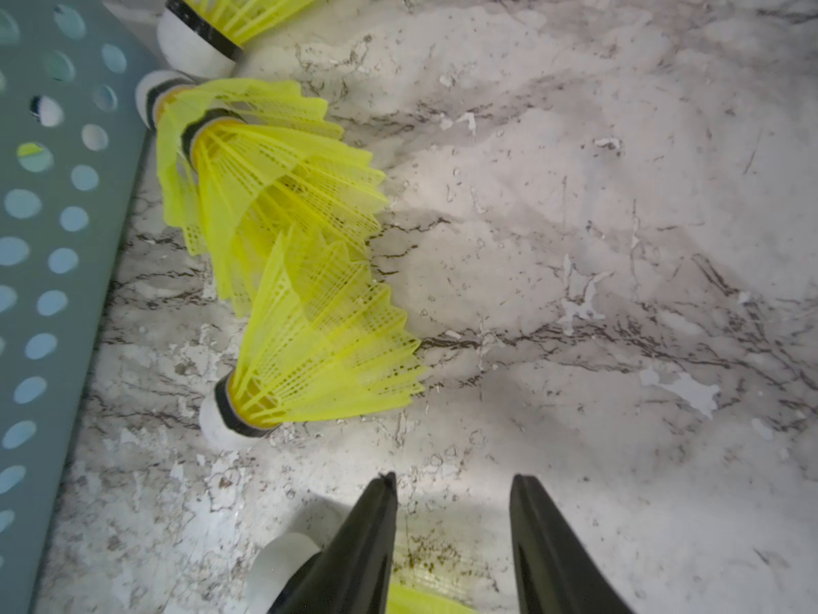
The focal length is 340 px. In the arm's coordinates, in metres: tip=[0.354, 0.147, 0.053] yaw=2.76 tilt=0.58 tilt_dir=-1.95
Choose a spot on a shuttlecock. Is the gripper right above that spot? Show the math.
Shuttlecock: at (204, 30)
Where the gripper would land: (445, 451)
Error right in the picture ≈ -0.095 m
Error up in the picture ≈ 0.150 m
Picture right, in the arm's axes = (cos(yaw), sin(yaw)) = (cos(2.76), sin(2.76)) = (-0.928, 0.372)
Picture up, in the arm's axes = (-sin(yaw), cos(yaw)) = (-0.372, -0.928)
Move = error right × picture right + error up × picture up = -0.095 × (-0.928, 0.372) + 0.150 × (-0.372, -0.928) = (0.032, -0.175) m
Goal = tip + move = (0.354, 0.147) + (0.032, -0.175) = (0.386, -0.028) m
Distance to move = √(0.032² + (-0.175)²) = 0.178 m
Lined up (within 0.02 m)? 0.178 ≥ 0.02, so no
